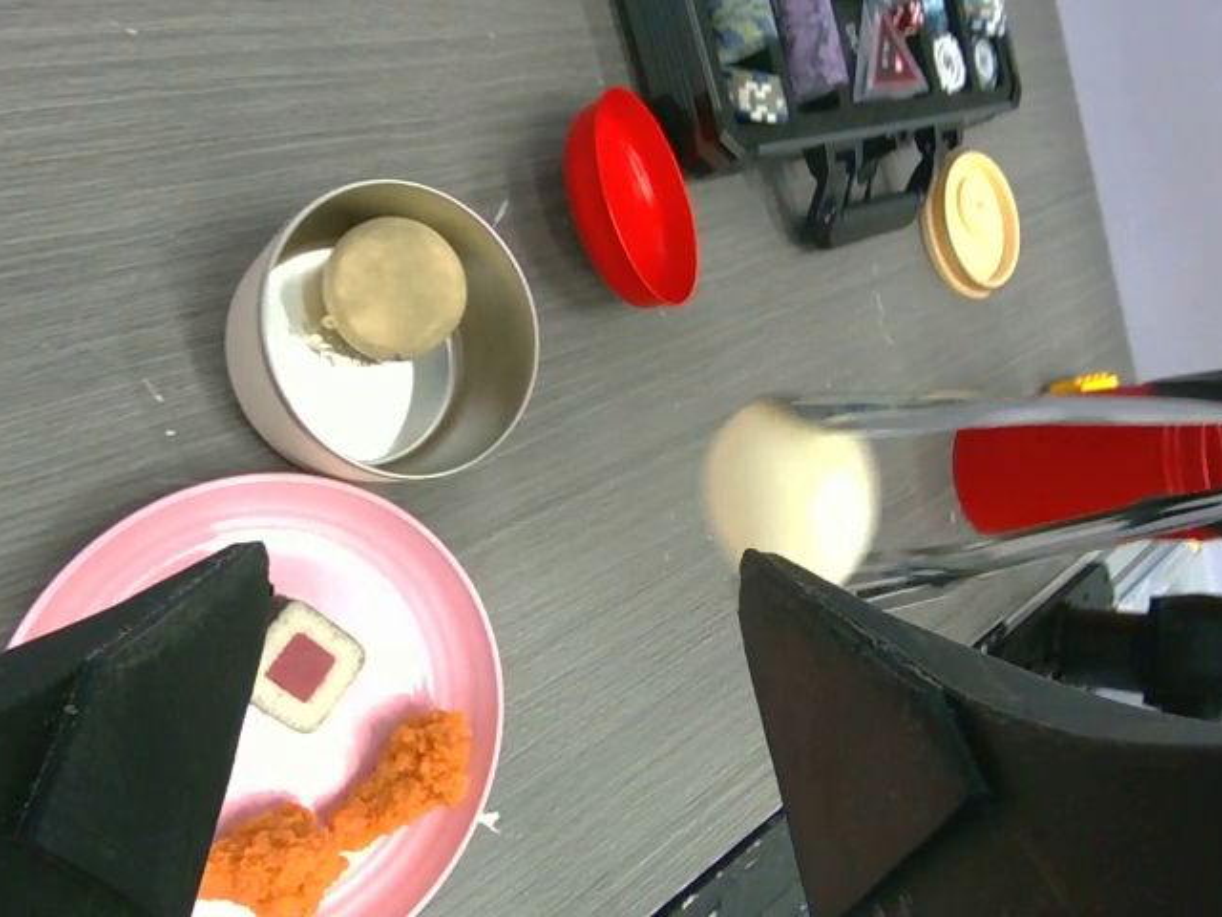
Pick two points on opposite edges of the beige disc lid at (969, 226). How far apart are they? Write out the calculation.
Actual size ~ 11.3 cm
Endpoints: (969, 149), (969, 297)
Apparent size = 297 - 149 = 148 px
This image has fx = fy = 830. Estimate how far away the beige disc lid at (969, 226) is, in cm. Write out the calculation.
Depth = focal length * actual size / apparent size = 830 * 11.3 / 148 = 63.4 cm
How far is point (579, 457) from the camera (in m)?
0.432
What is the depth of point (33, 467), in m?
0.300
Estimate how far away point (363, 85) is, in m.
0.379
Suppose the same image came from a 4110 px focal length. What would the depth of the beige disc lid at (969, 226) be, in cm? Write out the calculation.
Depth = focal length * actual size / apparent size = 4110 * 11.3 / 148 = 313.8 cm
